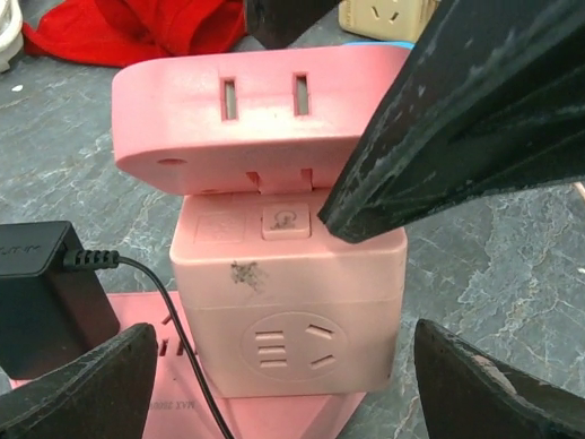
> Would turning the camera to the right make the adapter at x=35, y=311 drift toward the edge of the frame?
yes
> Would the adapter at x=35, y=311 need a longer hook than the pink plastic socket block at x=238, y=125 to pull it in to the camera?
yes
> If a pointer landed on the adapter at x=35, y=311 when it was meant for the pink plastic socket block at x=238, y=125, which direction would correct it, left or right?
right
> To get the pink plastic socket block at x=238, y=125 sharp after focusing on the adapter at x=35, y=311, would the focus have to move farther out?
no
